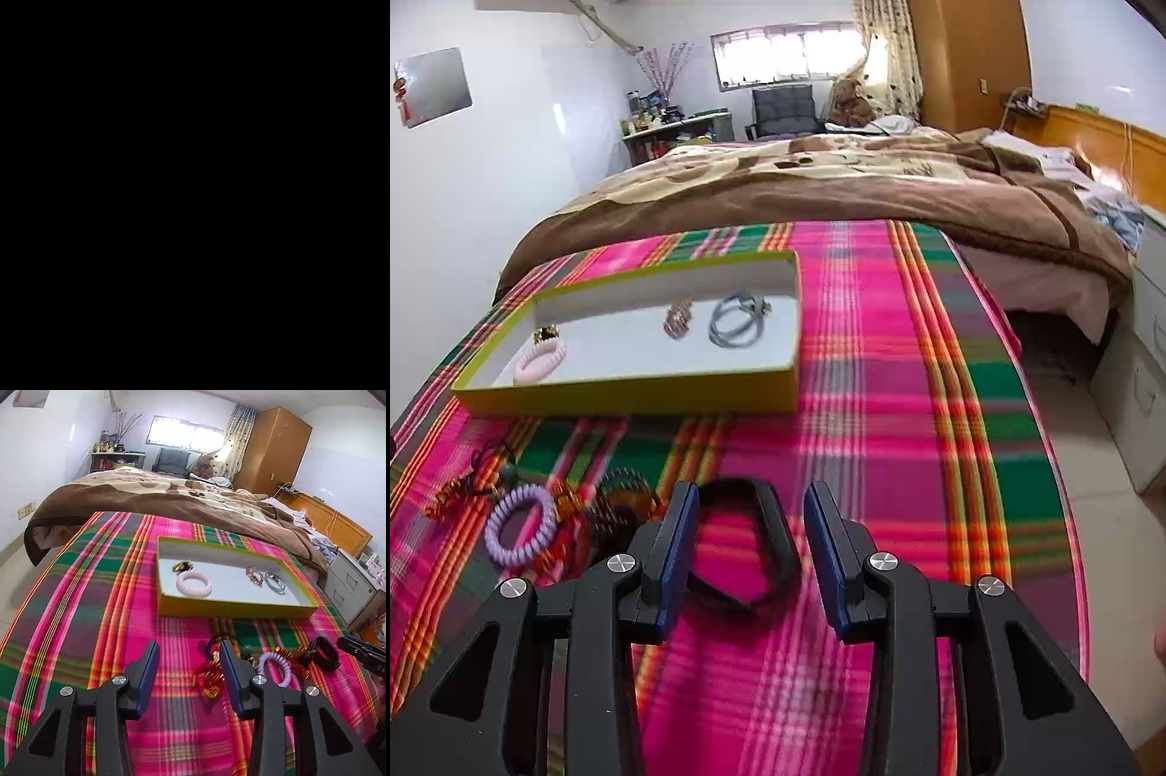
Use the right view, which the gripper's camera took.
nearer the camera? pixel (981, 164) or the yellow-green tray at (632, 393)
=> the yellow-green tray at (632, 393)
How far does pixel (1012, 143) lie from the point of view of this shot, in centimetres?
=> 118.2 centimetres
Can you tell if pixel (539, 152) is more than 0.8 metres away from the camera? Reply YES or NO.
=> YES
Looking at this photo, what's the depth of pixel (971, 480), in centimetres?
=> 16.1 centimetres
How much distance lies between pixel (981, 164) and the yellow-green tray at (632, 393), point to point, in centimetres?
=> 131.8 centimetres
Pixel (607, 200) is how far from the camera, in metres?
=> 0.827 metres
